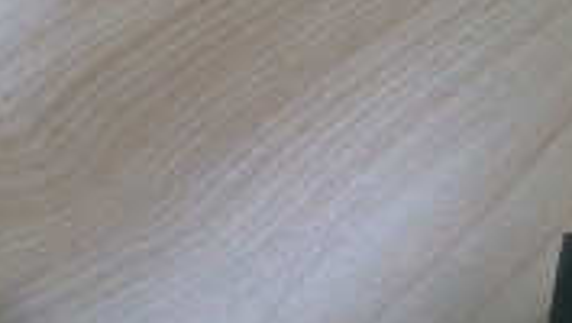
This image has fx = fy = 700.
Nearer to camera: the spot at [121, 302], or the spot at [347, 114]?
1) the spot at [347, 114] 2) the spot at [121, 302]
2

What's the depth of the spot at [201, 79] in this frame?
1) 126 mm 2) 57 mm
1

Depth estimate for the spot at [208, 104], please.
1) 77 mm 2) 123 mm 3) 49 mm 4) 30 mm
2

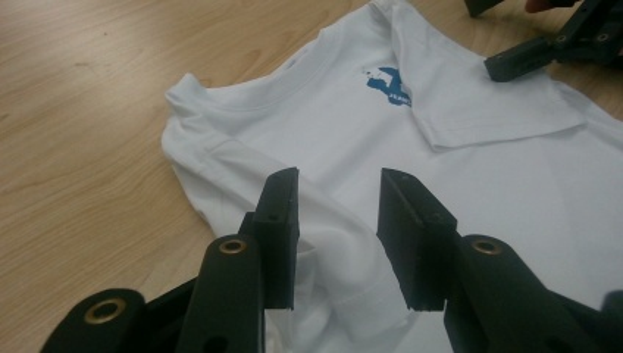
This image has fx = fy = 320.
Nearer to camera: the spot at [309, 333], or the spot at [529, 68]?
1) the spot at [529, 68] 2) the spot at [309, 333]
2

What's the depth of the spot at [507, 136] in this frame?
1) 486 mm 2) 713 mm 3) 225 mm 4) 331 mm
3

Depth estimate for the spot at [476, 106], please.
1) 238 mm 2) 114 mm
1

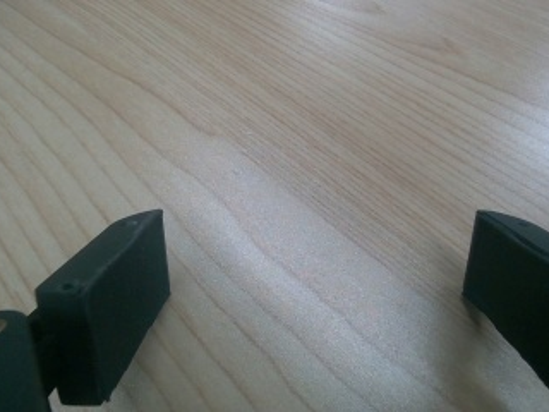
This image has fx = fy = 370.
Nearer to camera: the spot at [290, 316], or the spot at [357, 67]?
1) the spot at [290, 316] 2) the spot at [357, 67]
1

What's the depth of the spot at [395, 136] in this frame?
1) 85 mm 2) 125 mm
2

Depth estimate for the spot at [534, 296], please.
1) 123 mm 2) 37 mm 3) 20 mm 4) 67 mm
4

